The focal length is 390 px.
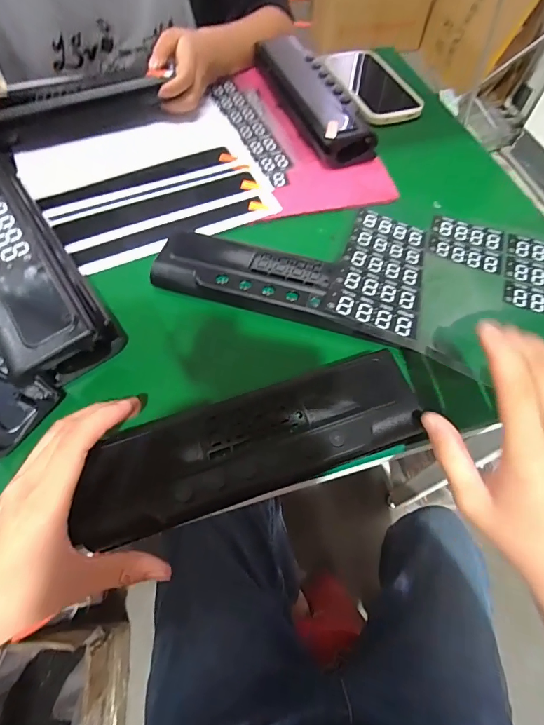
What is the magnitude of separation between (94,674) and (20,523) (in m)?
0.634

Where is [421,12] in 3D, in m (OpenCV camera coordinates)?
(0.736, -1.719, 1.933)

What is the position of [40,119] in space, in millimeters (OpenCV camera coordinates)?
(-257, -270, 437)

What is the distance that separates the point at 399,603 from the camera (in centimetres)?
48.9

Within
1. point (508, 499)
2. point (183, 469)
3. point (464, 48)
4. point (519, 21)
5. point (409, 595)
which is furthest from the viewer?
point (464, 48)

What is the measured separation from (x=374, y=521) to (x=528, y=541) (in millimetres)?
892

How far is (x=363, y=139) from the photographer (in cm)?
43.8

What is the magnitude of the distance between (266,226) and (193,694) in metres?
0.470

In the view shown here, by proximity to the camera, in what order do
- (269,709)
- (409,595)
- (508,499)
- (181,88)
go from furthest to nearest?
(409,595) > (181,88) > (269,709) > (508,499)

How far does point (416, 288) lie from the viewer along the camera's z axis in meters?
0.355

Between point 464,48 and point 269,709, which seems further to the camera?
point 464,48

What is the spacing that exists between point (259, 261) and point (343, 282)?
81 mm

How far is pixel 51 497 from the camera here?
0.729ft

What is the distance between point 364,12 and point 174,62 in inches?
77.06

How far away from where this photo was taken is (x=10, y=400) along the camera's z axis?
312mm

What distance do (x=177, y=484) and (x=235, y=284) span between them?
0.597 ft

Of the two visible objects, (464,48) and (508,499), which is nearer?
(508,499)

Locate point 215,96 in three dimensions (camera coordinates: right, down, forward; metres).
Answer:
(-0.075, -0.354, 0.523)

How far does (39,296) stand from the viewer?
0.288 meters

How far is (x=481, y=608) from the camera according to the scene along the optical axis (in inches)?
19.34

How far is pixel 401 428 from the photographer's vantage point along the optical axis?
29.0 cm

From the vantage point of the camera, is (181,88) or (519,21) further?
(519,21)

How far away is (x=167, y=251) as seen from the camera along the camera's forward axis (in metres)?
0.372
